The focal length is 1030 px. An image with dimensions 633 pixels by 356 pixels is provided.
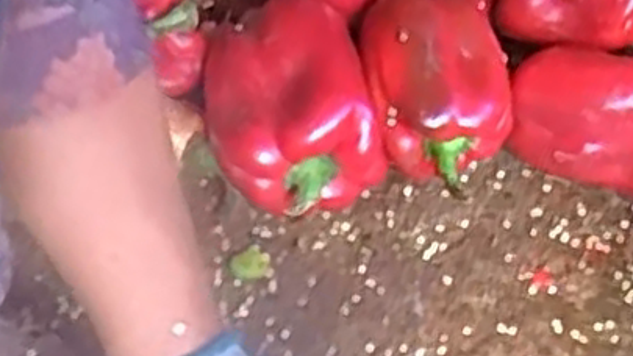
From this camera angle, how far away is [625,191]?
48.7cm

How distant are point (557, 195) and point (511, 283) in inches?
1.96

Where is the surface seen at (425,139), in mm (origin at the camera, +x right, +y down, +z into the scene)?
(50, -17, 466)

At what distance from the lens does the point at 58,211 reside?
32.6 centimetres

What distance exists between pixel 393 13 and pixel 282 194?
96 millimetres

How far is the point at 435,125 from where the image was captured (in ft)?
1.502

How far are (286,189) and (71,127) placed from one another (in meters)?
0.166

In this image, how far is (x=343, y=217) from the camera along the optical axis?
0.499 meters

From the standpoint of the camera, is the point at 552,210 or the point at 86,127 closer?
the point at 86,127

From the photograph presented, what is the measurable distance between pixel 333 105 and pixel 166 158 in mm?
126

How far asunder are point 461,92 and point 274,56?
8.4 cm

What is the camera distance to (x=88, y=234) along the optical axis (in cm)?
32.8

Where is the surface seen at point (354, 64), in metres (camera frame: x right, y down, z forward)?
(0.017, -0.050, 0.455)

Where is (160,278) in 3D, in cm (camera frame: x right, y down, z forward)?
(-5.0, 3.3, 33.3)

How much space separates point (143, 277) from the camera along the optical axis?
1.090ft

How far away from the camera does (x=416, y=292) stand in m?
0.485

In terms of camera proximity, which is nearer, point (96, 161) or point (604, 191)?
point (96, 161)

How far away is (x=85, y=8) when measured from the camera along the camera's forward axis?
1.009ft

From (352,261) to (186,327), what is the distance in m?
0.168

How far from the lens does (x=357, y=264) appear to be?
493 mm

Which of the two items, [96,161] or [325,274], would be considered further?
[325,274]
